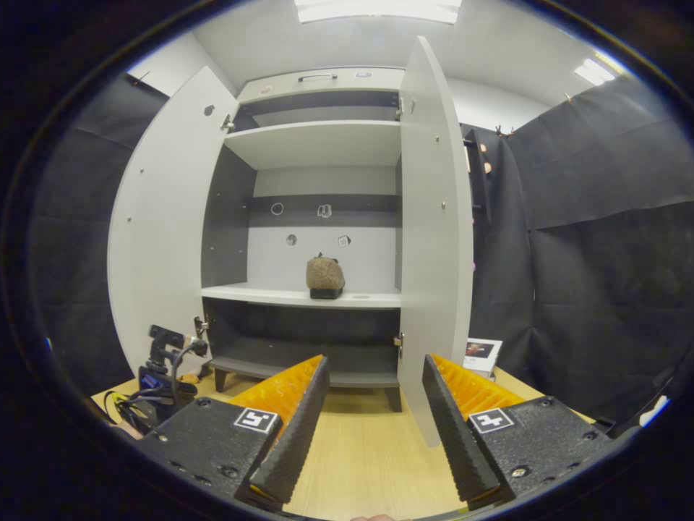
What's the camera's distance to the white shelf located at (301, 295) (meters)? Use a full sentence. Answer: Looking through the camera, the white shelf located at (301, 295) is about 0.466 meters away.
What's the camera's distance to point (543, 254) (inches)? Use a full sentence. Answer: Point (543, 254) sits 30.5 inches from the camera.
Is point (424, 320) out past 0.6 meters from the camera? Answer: No
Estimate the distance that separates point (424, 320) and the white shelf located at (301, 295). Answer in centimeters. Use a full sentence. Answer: The distance separating point (424, 320) and the white shelf located at (301, 295) is roughly 28.0 centimeters.
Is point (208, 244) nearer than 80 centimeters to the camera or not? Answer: Yes
